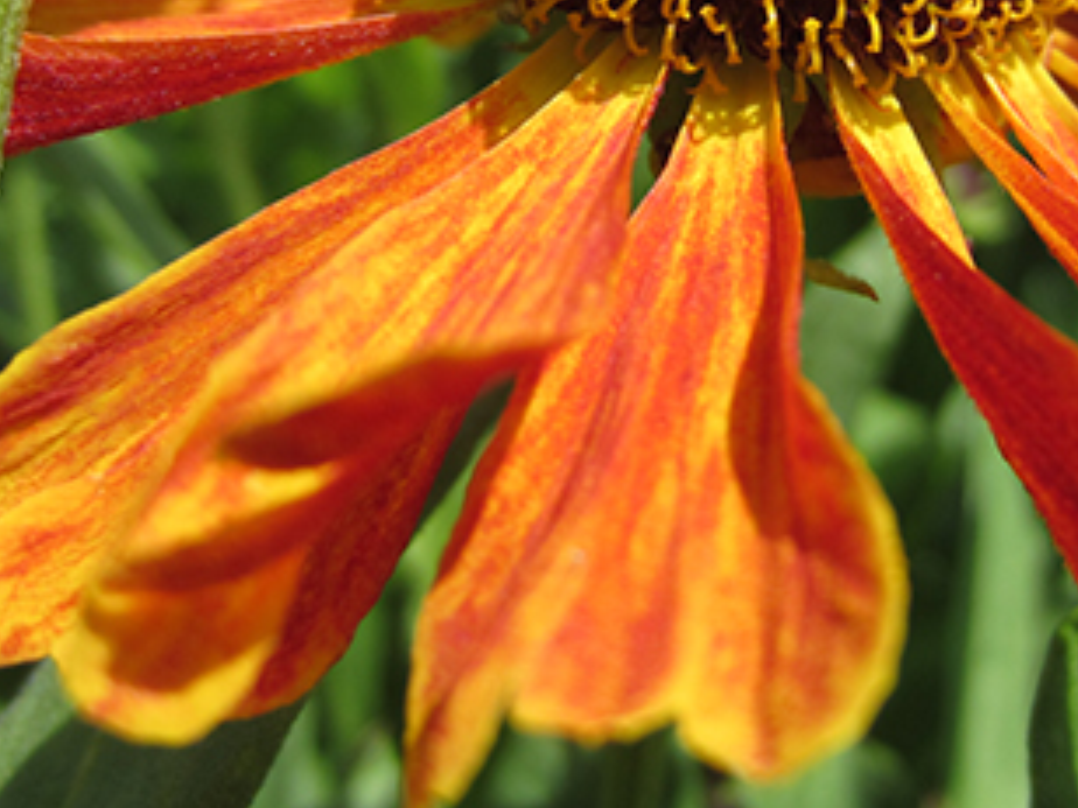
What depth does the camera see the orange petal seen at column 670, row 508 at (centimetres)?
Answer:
6.1 cm.
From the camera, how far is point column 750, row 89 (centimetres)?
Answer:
7.8 cm.
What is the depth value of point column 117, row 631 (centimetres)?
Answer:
5.9 cm.
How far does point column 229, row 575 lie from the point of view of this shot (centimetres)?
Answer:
6.1 cm.
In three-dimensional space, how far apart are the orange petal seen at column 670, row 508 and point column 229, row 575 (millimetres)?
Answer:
12 mm.
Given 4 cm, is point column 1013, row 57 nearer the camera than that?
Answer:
No.
